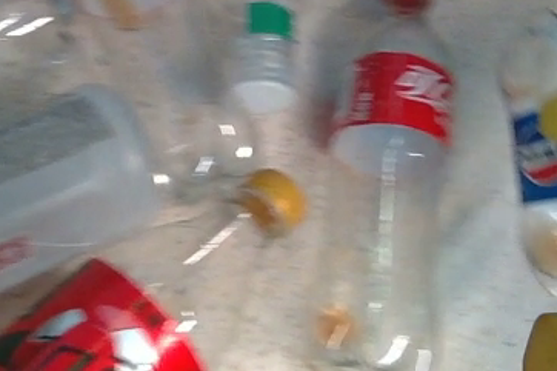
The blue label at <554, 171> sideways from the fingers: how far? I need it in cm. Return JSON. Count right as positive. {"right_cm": 13.9}
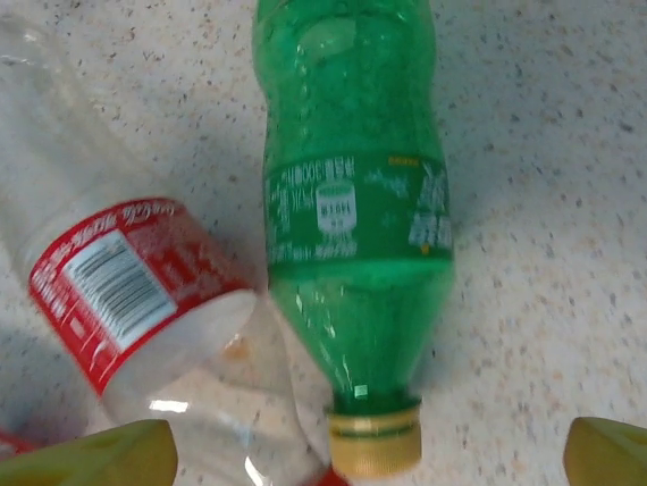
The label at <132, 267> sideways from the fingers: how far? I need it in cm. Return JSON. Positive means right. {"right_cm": -7.2}
